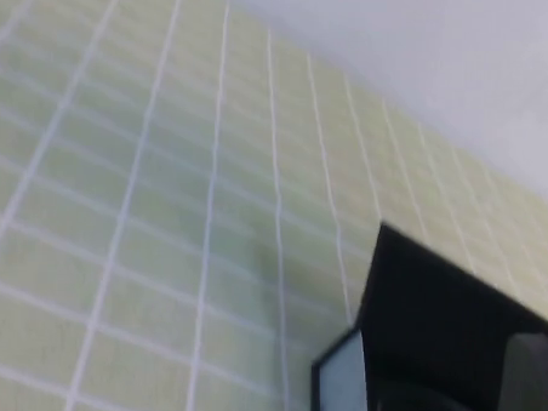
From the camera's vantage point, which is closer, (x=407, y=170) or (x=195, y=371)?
(x=195, y=371)

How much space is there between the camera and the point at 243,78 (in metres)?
0.631

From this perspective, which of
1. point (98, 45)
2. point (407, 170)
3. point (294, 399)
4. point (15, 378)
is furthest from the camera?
point (407, 170)

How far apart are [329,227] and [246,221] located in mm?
79

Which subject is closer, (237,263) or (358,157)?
(237,263)

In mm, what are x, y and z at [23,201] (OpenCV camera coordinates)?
(-122, -2, 361)

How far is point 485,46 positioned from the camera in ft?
2.601

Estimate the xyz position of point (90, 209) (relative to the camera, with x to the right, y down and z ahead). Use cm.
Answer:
(-9.6, 0.2, 38.4)

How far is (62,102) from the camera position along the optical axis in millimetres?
448

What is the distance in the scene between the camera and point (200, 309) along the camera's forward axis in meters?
0.372

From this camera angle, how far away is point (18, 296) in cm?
31.4

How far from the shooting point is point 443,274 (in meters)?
0.366

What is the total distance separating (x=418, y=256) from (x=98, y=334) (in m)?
0.158

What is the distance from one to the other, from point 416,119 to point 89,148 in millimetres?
483

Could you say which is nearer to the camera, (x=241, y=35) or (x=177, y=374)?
(x=177, y=374)

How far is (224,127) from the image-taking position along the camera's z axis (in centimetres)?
54.2

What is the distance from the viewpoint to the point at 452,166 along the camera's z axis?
771mm

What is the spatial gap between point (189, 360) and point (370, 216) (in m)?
0.260

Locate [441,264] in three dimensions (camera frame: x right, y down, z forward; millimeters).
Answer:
(85, 30, 367)

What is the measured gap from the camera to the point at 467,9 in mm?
769

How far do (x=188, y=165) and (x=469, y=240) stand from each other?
11.36 inches

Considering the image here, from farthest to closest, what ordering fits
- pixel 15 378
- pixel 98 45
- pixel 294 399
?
1. pixel 98 45
2. pixel 294 399
3. pixel 15 378

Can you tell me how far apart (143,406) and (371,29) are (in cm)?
57.6
